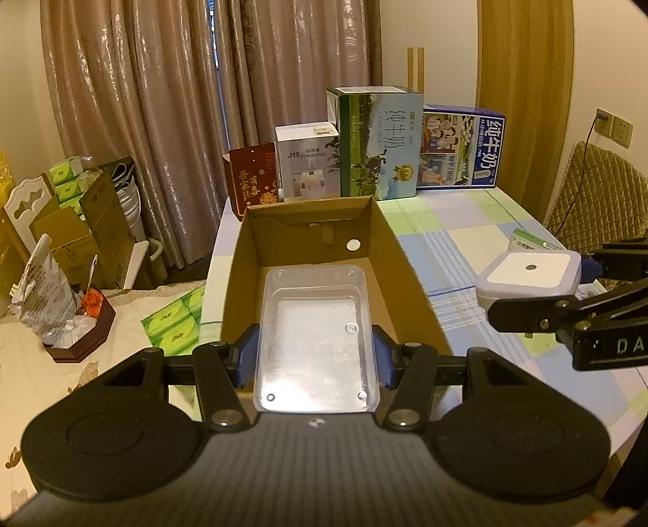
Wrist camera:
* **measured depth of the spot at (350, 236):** 1.8 ft.
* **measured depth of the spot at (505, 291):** 0.5 ft.
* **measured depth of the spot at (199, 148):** 4.8 ft.
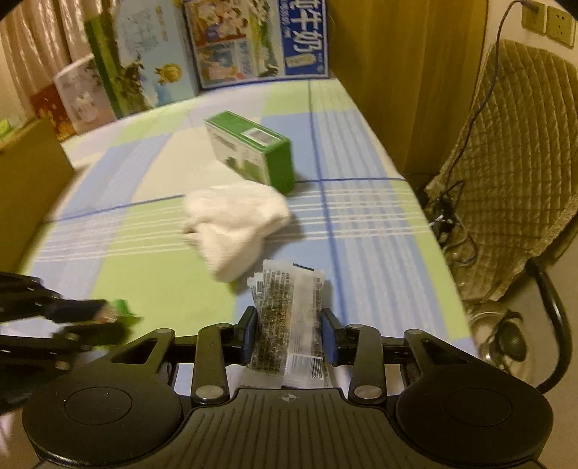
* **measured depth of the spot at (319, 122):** 1.2 ft.
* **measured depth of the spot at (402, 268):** 0.6 ft.
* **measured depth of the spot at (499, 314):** 1.0 ft.
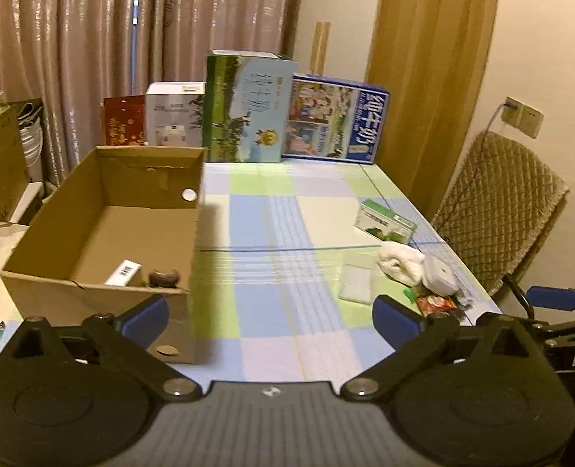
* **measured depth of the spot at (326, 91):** 2.4 ft.
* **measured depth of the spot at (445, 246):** 2.0 ft.
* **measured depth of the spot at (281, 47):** 4.7 ft.
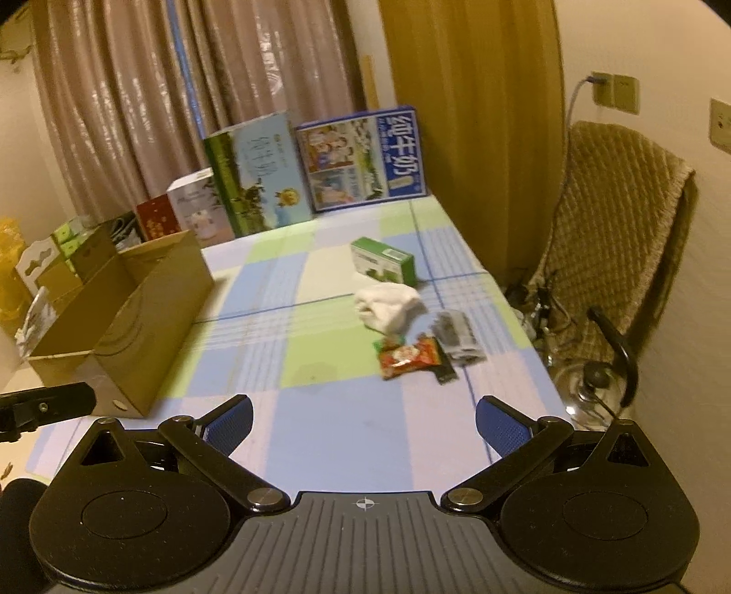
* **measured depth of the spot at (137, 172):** 4.7 ft.
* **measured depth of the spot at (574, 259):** 2.7 ft.
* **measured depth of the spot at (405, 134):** 2.3 ft.
